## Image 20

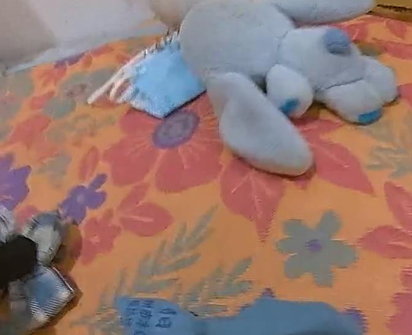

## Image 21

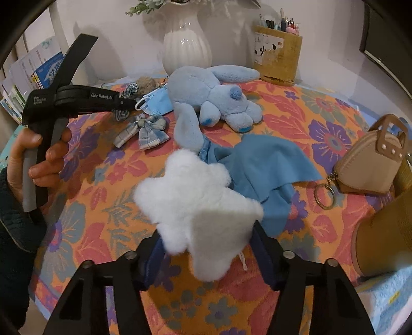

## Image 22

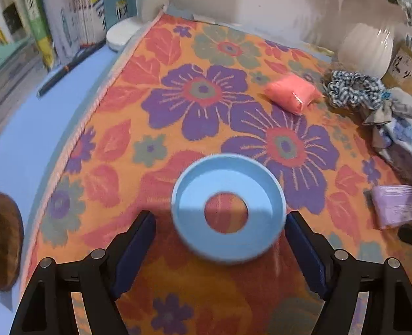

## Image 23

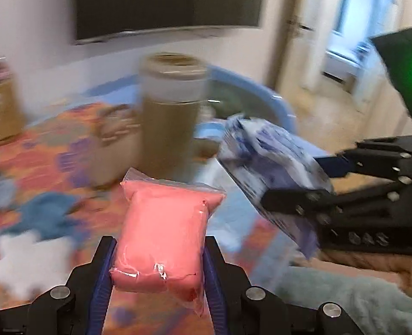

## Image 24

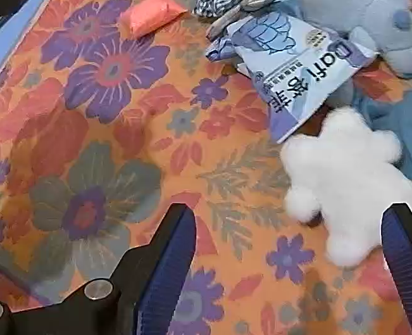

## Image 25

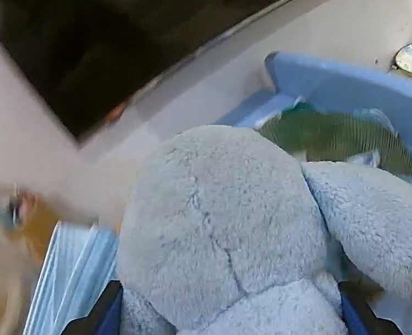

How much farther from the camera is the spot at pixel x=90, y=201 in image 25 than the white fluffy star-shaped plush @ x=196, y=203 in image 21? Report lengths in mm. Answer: 486 millimeters.
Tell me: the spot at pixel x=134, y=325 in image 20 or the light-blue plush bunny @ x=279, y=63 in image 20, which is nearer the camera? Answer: The spot at pixel x=134, y=325 in image 20.
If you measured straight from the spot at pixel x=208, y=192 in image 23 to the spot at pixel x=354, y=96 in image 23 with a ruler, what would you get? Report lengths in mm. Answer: 4652 millimeters.
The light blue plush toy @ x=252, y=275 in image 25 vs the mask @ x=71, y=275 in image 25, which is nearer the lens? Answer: The light blue plush toy.
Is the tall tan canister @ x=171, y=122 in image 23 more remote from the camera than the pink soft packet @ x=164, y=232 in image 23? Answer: Yes.
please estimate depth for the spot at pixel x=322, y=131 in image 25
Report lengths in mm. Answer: 382 millimeters.
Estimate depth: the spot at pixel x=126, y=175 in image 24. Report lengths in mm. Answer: 310 millimeters.
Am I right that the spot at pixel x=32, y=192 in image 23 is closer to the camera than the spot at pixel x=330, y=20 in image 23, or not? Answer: Yes.
